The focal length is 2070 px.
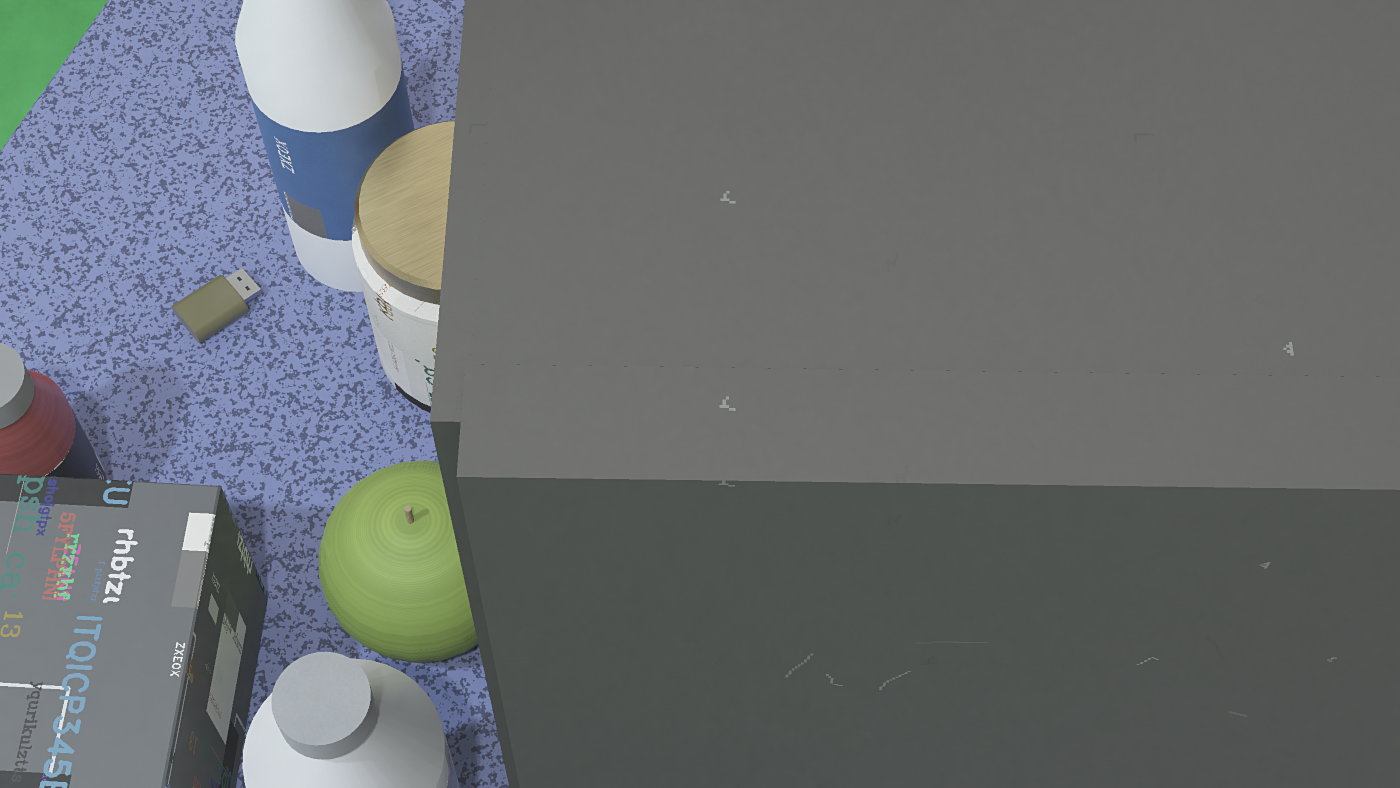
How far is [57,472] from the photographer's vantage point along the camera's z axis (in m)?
0.78

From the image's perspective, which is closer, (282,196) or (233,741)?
(233,741)

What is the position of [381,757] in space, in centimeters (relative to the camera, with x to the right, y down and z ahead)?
(-9.9, 11.3, 64.5)

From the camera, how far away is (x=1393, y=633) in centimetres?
26.2

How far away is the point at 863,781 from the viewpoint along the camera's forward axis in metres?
0.32

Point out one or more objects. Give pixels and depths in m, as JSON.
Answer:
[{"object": "bottle", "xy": [346, 730], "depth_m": 0.622}]

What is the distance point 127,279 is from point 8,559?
0.20 m

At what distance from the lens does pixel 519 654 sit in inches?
10.68

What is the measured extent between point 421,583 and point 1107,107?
1.747 ft

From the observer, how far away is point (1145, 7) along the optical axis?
0.852 ft

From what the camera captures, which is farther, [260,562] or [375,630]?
[260,562]

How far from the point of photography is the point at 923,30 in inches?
10.14

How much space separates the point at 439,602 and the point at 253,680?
9.7 cm

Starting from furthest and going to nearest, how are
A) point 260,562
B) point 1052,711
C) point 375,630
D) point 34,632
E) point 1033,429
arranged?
point 260,562 > point 375,630 > point 34,632 > point 1052,711 > point 1033,429

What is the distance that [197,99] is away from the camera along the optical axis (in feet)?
3.07

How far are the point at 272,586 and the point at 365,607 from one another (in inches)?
3.14

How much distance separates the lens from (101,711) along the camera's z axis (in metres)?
0.69

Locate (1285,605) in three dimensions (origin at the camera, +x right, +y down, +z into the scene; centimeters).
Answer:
(7.2, 2.6, 25.5)
